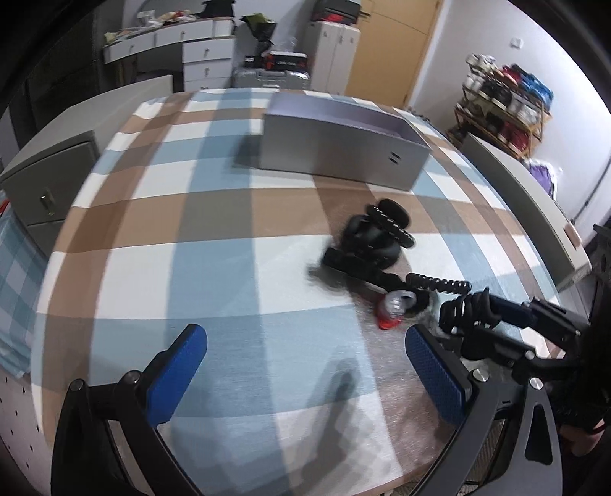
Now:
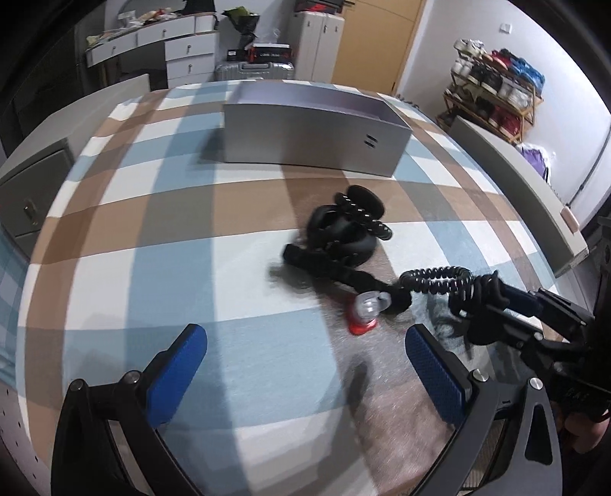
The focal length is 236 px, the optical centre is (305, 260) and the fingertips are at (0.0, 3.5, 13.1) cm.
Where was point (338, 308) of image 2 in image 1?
[368, 306]
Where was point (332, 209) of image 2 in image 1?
[365, 218]
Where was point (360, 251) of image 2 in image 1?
[389, 256]
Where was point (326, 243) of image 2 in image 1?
[358, 248]
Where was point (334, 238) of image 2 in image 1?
[367, 244]
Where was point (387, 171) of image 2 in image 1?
[406, 186]
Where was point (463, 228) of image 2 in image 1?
[473, 241]
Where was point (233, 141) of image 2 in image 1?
[269, 150]
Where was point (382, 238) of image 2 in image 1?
[405, 246]
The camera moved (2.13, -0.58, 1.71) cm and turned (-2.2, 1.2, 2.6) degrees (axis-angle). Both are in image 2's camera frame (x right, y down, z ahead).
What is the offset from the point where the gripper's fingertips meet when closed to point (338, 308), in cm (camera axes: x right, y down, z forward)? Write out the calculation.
In image 1: (368, 306)
Lens distortion: too large to triangulate
Estimated depth ≈ 14.4 cm
Right of the camera = (x - centre x) · depth / focal length = (338 - 305) · 14.4 / 236 = 2.0 cm
Down from the camera = (y - centre y) · depth / focal length = (308 - 260) · 14.4 / 236 = 2.9 cm
Offset = (right, down, depth) - fingertips = (2.0, 2.9, 14.4) - (0.0, 3.5, 13.1) = (2.0, -0.6, 1.3) cm
Is that point where the fingertips would close? maybe
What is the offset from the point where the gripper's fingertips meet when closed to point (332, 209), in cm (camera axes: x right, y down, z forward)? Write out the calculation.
In image 1: (365, 218)
Lens distortion: too large to triangulate
Estimated depth ≈ 15.3 cm
Right of the camera = (x - centre x) · depth / focal length = (332 - 305) · 15.3 / 236 = 1.8 cm
Down from the camera = (y - centre y) · depth / focal length = (209 - 260) · 15.3 / 236 = -3.3 cm
Offset = (right, down, depth) - fingertips = (1.8, -3.3, 15.3) - (0.0, 3.5, 13.1) = (1.8, -6.8, 2.2) cm
Is that point where the fingertips would close? no
